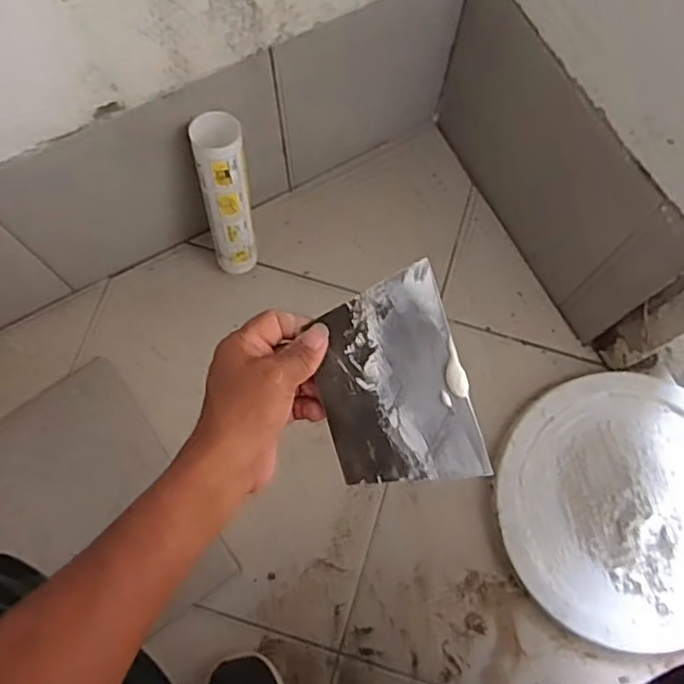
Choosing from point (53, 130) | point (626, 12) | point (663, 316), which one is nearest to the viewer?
point (626, 12)

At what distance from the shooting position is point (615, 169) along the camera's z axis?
0.620 m

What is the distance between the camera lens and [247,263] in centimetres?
84.2

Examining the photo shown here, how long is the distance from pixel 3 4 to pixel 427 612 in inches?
27.58

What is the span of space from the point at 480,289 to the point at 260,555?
1.403 feet

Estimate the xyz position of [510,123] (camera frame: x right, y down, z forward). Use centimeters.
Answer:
(19.2, -25.0, 75.2)

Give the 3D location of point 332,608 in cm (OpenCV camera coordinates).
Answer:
(-1.1, 30.5, 75.5)

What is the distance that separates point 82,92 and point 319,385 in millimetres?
320

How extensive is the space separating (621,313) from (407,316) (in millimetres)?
400

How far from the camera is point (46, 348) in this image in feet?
2.715

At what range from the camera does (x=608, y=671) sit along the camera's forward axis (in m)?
0.744

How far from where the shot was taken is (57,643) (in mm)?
351

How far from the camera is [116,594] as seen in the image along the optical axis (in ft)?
1.206

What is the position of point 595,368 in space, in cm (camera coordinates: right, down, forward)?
(31.6, 3.3, 82.3)

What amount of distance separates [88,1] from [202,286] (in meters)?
0.407

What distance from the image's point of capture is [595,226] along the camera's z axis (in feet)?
2.326

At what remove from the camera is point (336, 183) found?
2.917ft

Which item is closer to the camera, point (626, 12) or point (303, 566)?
point (626, 12)

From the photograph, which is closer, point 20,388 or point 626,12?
point 626,12

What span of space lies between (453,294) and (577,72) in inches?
12.98

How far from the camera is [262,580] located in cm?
75.7

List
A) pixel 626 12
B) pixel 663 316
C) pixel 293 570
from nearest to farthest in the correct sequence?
pixel 626 12, pixel 663 316, pixel 293 570

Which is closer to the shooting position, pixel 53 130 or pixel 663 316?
pixel 53 130
